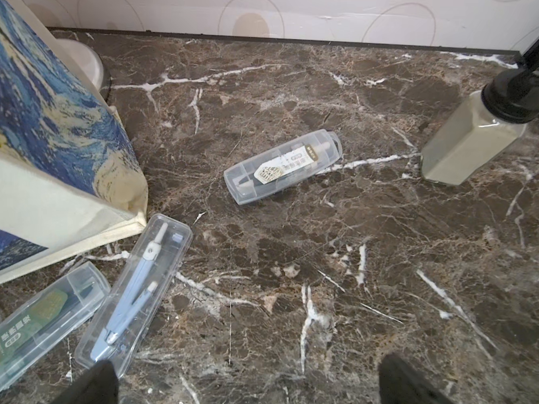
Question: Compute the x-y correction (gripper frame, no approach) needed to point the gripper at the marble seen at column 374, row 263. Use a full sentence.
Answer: Aligning the claw with the marble seen at column 374, row 263 in the gripper's own frame takes 12.6 cm right and 6.8 cm down.

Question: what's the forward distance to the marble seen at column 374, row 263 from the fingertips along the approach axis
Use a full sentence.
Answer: Ignoring sideways offset, the marble seen at column 374, row 263 is ahead of the fingertips along the gripper's pointing direction by 16.0 cm.

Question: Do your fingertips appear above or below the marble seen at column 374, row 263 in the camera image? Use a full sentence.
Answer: In the camera image, the fingertips are below the marble seen at column 374, row 263.

